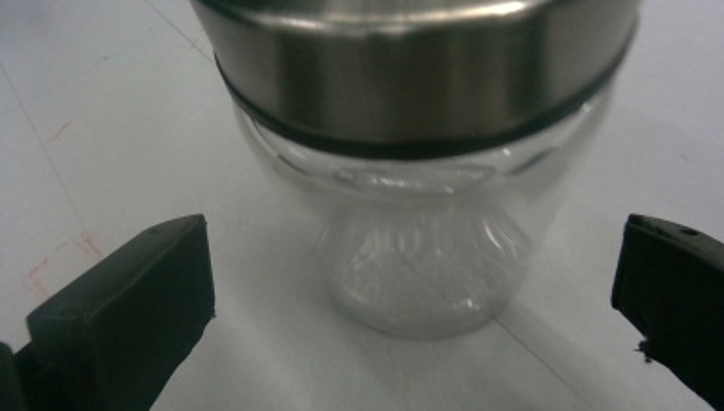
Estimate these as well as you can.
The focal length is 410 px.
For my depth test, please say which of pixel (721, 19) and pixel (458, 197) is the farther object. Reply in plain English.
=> Given pixel (721, 19) and pixel (458, 197), the farther one from the lens is pixel (721, 19).
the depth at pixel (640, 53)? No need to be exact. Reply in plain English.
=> The distance from the camera to pixel (640, 53) is 18 cm.
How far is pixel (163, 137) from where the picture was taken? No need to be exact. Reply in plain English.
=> The estimated depth of pixel (163, 137) from the camera is 20 cm.
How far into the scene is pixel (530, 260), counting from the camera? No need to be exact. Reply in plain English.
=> Pixel (530, 260) sits 14 cm from the camera.
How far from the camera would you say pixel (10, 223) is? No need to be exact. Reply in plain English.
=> As far as I can tell, pixel (10, 223) is 18 cm from the camera.
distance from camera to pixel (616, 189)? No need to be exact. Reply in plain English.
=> Pixel (616, 189) lies at roughly 15 cm from the camera.
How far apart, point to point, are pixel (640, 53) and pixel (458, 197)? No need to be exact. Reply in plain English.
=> The Euclidean distance from pixel (640, 53) to pixel (458, 197) measures 12 cm.
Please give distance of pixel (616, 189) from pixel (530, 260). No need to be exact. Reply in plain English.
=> The distance of pixel (616, 189) from pixel (530, 260) is about 4 cm.
